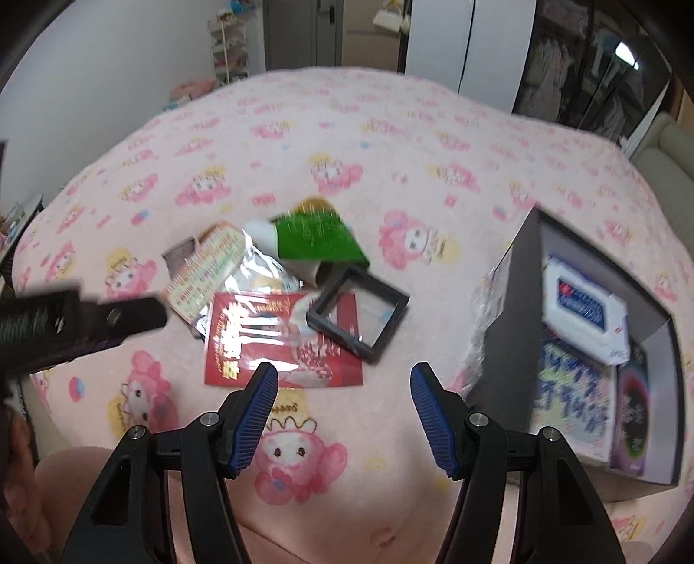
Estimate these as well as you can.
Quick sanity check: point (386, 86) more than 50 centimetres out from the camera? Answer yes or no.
yes

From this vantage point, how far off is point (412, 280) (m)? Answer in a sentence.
From the viewpoint of this photo, point (412, 280) is 0.27 metres away.

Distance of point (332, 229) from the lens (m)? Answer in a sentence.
Point (332, 229) sits 0.27 metres from the camera.

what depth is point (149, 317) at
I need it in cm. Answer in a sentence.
The distance from the camera to point (149, 317) is 10 centimetres.

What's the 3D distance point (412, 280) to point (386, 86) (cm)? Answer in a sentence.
The direct distance between point (412, 280) and point (386, 86) works out to 91 centimetres.

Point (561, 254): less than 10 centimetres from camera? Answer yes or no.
no

